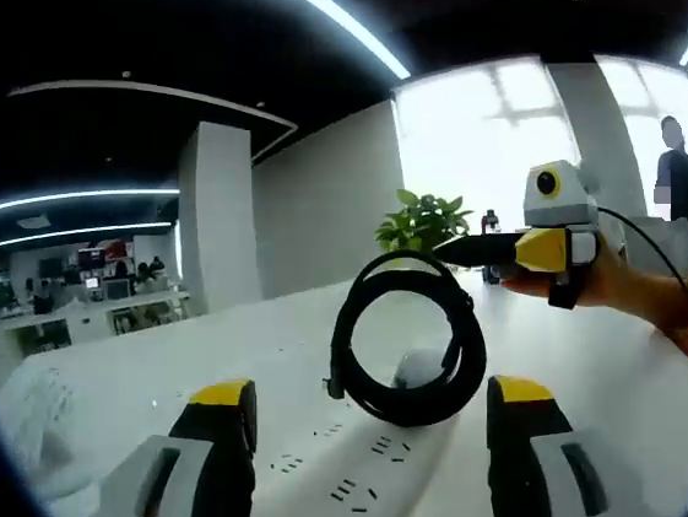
Point to a black coil, then give the depth in m. Answer: x=406, y=340, 0.4 metres
Which would the camera see as farther away: the surface at x=326, y=64 or the surface at x=222, y=232? Answer: the surface at x=222, y=232
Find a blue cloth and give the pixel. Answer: I'd need a view that shows the blue cloth, and this one doesn't.
What's the camera's distance to the white desk @ x=157, y=378? Answer: 0.3 metres
